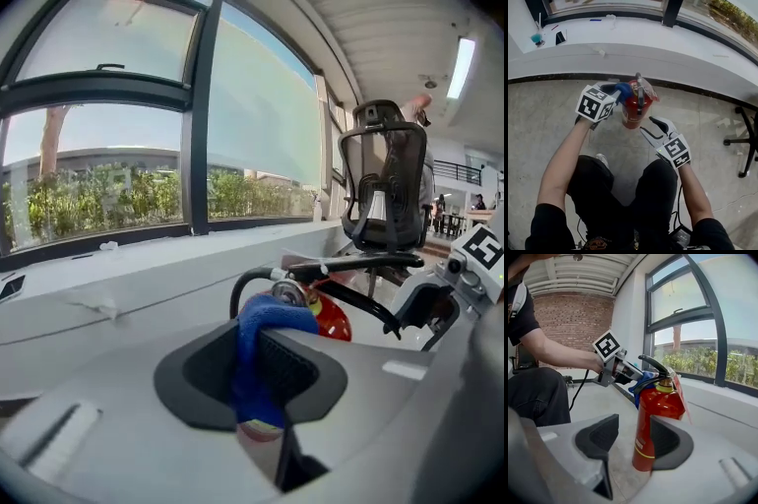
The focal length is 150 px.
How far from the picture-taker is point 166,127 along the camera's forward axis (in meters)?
0.498

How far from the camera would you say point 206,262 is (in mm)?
395

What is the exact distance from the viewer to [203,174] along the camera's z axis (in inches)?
22.80

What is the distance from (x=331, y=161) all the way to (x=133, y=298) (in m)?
2.229

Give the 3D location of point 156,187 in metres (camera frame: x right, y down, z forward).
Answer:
(-0.423, -0.287, 0.553)

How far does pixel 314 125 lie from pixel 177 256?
6.454ft

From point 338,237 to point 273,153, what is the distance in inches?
37.75

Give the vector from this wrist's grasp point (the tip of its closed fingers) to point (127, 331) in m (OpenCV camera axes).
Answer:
(-0.300, 0.144, 0.157)

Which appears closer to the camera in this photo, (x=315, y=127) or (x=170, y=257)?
(x=170, y=257)

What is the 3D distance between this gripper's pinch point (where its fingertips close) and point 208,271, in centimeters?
32.3

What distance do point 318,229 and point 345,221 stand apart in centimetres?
18.1

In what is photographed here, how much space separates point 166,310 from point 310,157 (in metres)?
1.771

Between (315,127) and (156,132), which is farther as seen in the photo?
(315,127)

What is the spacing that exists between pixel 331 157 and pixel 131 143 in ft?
6.738

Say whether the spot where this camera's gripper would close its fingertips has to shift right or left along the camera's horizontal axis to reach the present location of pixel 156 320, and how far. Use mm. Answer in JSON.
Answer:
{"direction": "left", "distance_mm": 246}

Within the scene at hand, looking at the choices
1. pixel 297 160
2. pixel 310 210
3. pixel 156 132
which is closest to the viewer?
pixel 156 132

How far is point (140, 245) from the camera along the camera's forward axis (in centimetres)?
45.5

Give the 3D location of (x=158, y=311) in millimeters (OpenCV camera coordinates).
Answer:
(-233, 153, 323)

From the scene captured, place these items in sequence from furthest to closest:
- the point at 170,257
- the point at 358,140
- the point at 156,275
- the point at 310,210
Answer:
1. the point at 310,210
2. the point at 358,140
3. the point at 170,257
4. the point at 156,275

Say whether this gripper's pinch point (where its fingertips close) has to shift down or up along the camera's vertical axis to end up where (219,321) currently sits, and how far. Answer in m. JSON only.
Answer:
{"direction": "down", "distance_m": 0.188}

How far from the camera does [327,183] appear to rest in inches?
65.64

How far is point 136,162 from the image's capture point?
46.7cm

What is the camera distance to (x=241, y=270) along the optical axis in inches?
19.70

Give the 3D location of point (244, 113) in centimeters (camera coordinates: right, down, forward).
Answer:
(-3.5, -86.9, 72.7)

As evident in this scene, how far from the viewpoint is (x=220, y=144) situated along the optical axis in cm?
69.0

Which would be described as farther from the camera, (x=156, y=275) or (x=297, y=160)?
(x=297, y=160)

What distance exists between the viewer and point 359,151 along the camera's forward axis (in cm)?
68.0
